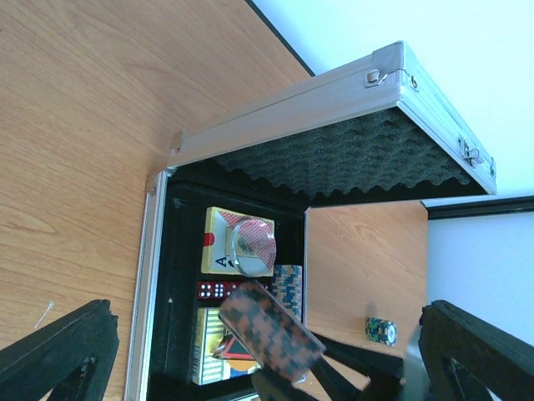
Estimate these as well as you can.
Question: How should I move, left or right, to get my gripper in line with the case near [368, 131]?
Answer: Right.

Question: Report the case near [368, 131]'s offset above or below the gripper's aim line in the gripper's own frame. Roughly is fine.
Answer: 1 inch up.

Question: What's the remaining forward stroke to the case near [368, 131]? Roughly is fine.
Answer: Around 6 inches.

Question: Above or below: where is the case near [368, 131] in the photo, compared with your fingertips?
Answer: In the photo, the case near [368, 131] is above the fingertips.

